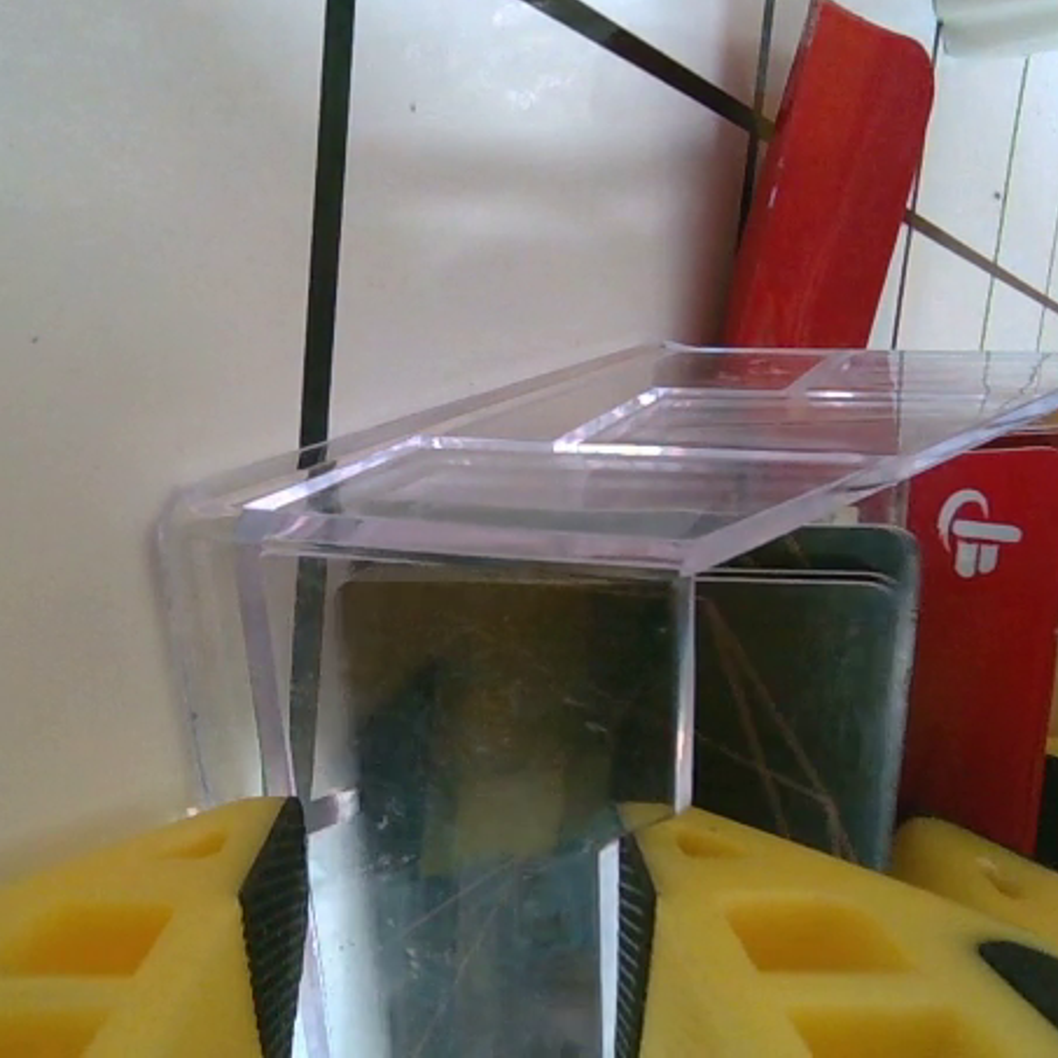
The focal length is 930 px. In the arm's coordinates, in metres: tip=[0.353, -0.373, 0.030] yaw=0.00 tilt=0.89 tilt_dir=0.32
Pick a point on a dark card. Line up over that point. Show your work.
Dark card: pixel (813, 685)
Spot straight below the gripper: (448, 839)
Gap right in the picture ≈ 0.021 m
Gap up in the picture ≈ 0.018 m
Picture right, in the arm's axes = (cos(yaw), sin(yaw)) = (cos(0.00), sin(0.00)) = (1.000, 0.000)
Picture up, in the arm's axes = (-sin(yaw), cos(yaw)) = (0.000, 1.000)
Move = gap right · picture right + gap up · picture up = 0.021 · (1.000, 0.000) + 0.018 · (0.000, 1.000) = (0.021, 0.018) m
Target = tip + move = (0.353, -0.373) + (0.021, 0.018) = (0.374, -0.355) m
Length of the move = √(0.021² + 0.018²) = 0.028 m
Lined up before moving (within 0.02 m)? 0.028 ≥ 0.02, so no
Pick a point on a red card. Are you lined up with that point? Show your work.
Red card: pixel (989, 638)
Spot straight below the gripper: (448, 839)
Gap right in the picture ≈ 0.052 m
Gap up in the picture ≈ 0.016 m
Picture right, in the arm's axes = (cos(yaw), sin(yaw)) = (cos(0.00), sin(0.00)) = (1.000, 0.000)
Picture up, in the arm's axes = (-sin(yaw), cos(yaw)) = (0.000, 1.000)
Move = gap right · picture right + gap up · picture up = 0.052 · (1.000, 0.000) + 0.016 · (0.000, 1.000) = (0.052, 0.016) m
Target = tip + move = (0.353, -0.373) + (0.052, 0.016) = (0.405, -0.357) m
Length of the move = √(0.052² + 0.016²) = 0.054 m
Lined up (within 0.02 m)? 0.054 ≥ 0.02, so no
